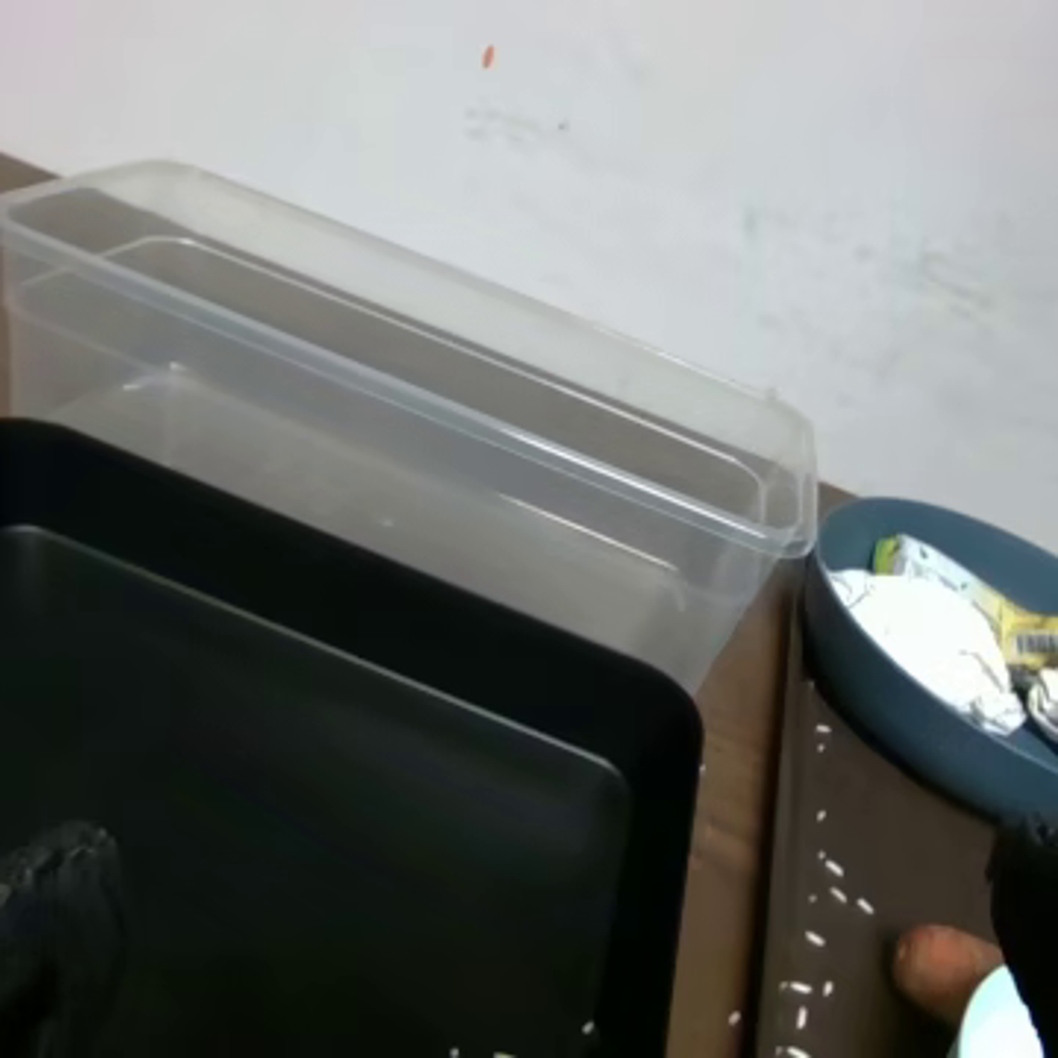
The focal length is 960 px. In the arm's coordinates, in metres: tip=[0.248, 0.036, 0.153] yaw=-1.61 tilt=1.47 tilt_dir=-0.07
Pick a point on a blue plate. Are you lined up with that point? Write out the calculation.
Blue plate: pixel (1012, 777)
Going straight down, the gripper lands: below the picture
Gap right in the picture ≈ 0.231 m
Gap up in the picture ≈ 0.198 m
Picture right, in the arm's axes = (cos(yaw), sin(yaw)) = (cos(-1.61), sin(-1.61)) = (-0.039, -0.999)
Picture up, in the arm's axes = (-sin(yaw), cos(yaw)) = (0.999, -0.039)
Move = gap right · picture right + gap up · picture up = 0.231 · (-0.039, -0.999) + 0.198 · (0.999, -0.039) = (0.189, -0.238) m
Target = tip + move = (0.248, 0.036) + (0.189, -0.238) = (0.437, -0.202) m
Distance to move = √(0.189² + (-0.238)²) = 0.304 m
Lined up (within 0.02 m)? 0.304 ≥ 0.02, so no
